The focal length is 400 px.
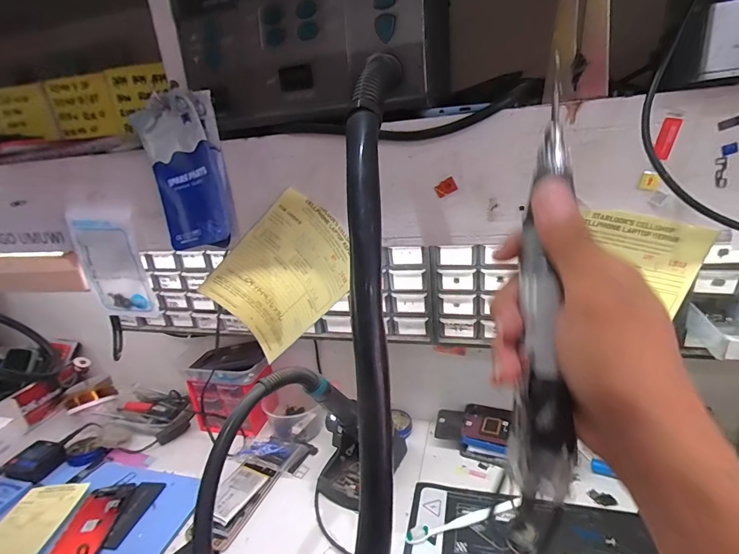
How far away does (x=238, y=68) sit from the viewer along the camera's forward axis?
1.009 feet

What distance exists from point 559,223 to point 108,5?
77.7 cm

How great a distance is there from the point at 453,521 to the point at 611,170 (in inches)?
20.04

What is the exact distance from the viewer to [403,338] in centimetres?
57.6

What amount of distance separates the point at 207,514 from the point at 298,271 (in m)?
0.229

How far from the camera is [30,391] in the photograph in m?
0.834

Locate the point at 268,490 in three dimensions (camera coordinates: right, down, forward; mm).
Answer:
(-162, 342, 637)

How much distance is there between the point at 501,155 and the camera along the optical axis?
28.5cm

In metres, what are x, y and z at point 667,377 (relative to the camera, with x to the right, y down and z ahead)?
(0.129, 0.044, 0.173)

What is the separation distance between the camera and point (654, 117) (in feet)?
0.836

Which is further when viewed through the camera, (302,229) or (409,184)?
(302,229)

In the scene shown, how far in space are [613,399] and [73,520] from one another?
77.2cm

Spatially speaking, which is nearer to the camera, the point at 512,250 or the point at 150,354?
the point at 512,250

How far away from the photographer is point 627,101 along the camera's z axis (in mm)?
260

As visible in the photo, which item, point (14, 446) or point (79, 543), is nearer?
point (79, 543)

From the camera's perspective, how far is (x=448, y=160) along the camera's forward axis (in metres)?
0.295

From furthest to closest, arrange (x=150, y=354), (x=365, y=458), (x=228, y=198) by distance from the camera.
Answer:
1. (x=150, y=354)
2. (x=228, y=198)
3. (x=365, y=458)

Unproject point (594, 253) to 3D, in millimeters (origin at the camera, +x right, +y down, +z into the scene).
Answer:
(109, -11, 193)

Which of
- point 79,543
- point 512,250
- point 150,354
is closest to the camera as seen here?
point 512,250

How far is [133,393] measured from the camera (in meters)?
0.896

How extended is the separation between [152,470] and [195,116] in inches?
26.02

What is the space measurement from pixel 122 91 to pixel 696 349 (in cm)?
76.2

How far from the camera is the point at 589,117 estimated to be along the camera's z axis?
266mm
